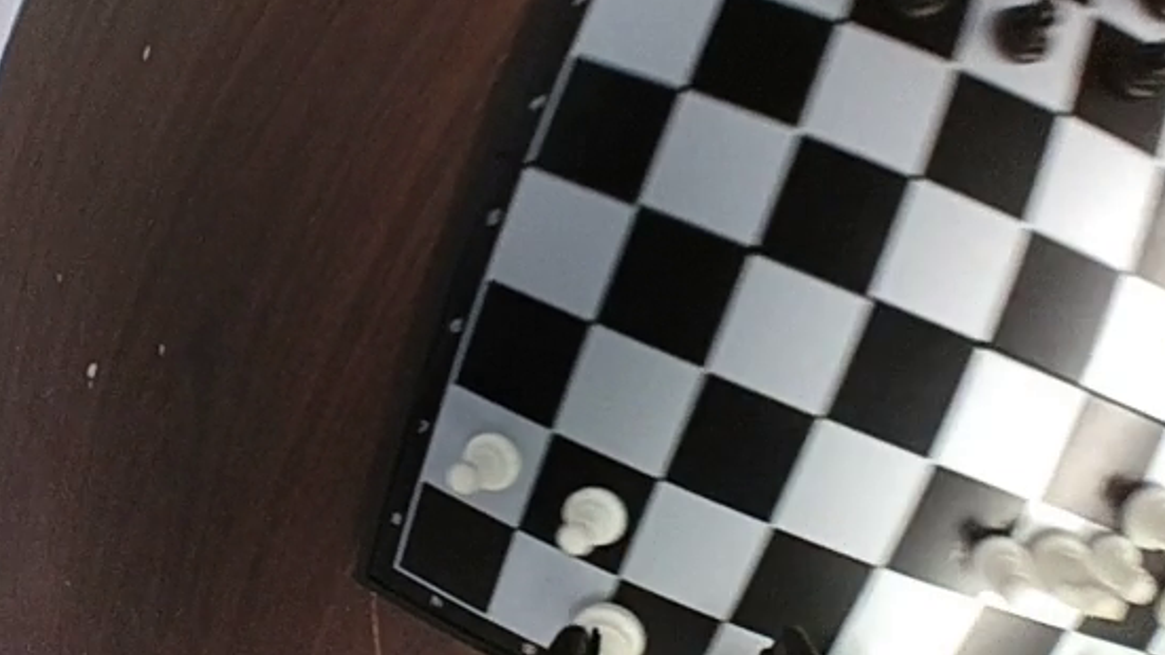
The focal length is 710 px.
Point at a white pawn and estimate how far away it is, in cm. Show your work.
Location: (491, 459)
Edge pixels: (463, 453), (510, 485)
Apparent size = √((510 − 463)² + (485 − 453)²) = 57 px
Real size ≈ 1.6 cm
Depth = focal length × real size ÷ apparent size = 710 × 1.6 ÷ 57 = 19.9 cm
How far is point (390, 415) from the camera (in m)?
0.21
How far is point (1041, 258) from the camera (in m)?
0.17
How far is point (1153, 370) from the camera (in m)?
0.16
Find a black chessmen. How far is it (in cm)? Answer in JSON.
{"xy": [1022, 26], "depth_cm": 15.6}
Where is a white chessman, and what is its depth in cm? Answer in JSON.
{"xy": [1153, 522], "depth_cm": 15.1}
